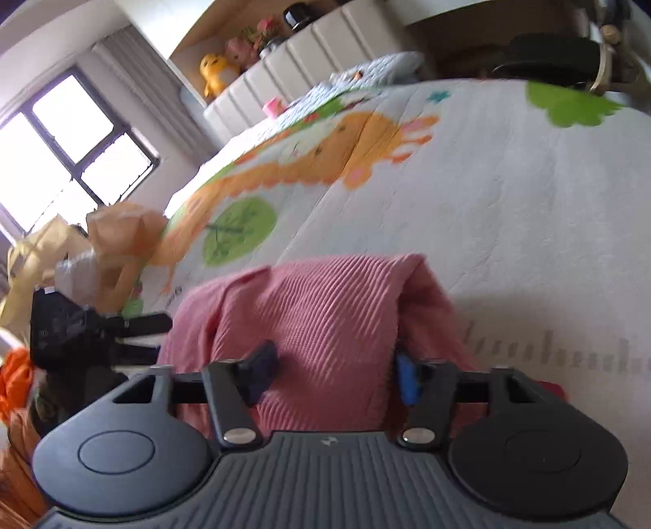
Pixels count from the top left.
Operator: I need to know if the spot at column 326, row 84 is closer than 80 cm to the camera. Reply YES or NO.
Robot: NO
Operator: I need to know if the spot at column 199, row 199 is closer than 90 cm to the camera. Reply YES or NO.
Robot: YES
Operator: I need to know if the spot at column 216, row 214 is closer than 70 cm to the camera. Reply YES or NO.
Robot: YES
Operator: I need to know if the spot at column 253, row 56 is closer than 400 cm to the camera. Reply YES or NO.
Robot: YES
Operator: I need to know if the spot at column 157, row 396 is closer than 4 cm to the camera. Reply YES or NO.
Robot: NO
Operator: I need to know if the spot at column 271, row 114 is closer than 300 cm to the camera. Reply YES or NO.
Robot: YES
